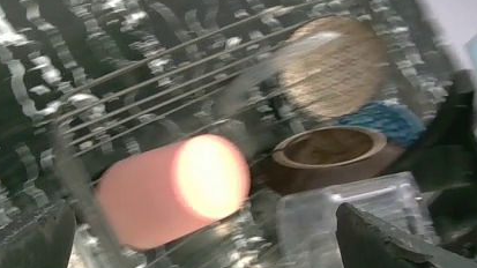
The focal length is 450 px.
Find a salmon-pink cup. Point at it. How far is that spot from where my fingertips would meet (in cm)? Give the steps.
Where the fingertips would meet: pixel (207, 214), depth ≈ 14.9 cm
Salmon-pink cup: pixel (166, 192), depth ≈ 31.3 cm
Ahead = object depth - fingertip depth = 31.3 - 14.9 = 16.4 cm
Right of the fingertips ≈ -3.0 cm
Down from the fingertips ≈ 0.6 cm
Straight-line distance = sqrt(ahead^2 + right^2 + down^2) = sqrt(16.4^2 + (-3.0)^2 + 0.6^2) = 16.7 cm
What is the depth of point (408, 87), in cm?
72.4
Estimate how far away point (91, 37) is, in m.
0.470
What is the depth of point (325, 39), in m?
0.419
